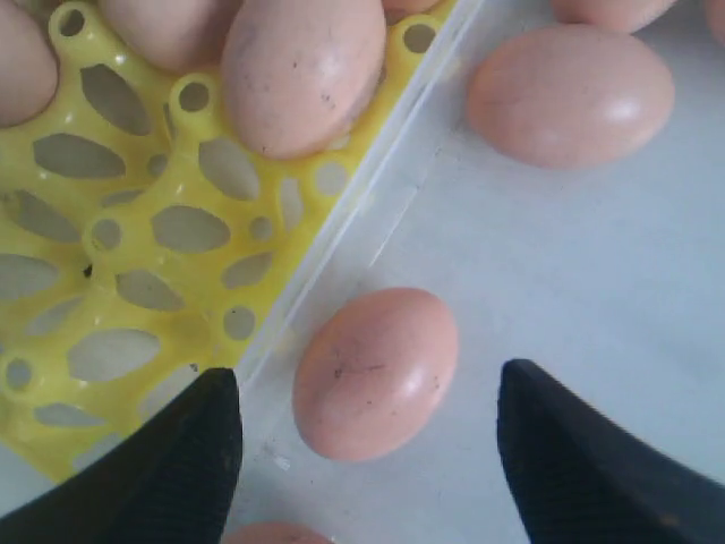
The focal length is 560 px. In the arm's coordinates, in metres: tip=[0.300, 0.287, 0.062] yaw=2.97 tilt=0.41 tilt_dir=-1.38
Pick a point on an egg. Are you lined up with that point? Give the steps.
Egg: pixel (376, 372)
Where the gripper would land: (383, 375)
Gap right in the picture ≈ -0.002 m
Gap up in the picture ≈ 0.001 m
Picture right, in the arm's axes = (cos(yaw), sin(yaw)) = (cos(2.97), sin(2.97)) = (-0.985, 0.171)
Picture up, in the arm's axes = (-sin(yaw), cos(yaw)) = (-0.171, -0.985)
Move = gap right · picture right + gap up · picture up = -0.002 · (-0.985, 0.171) + 0.001 · (-0.171, -0.985) = (0.002, -0.001) m
Goal = tip + move = (0.300, 0.287) + (0.002, -0.001) = (0.302, 0.286) m
Distance to move = √(0.002² + (-0.001)²) = 0.002 m
Lined up (within 0.02 m)? 0.002 < 0.02, so yes
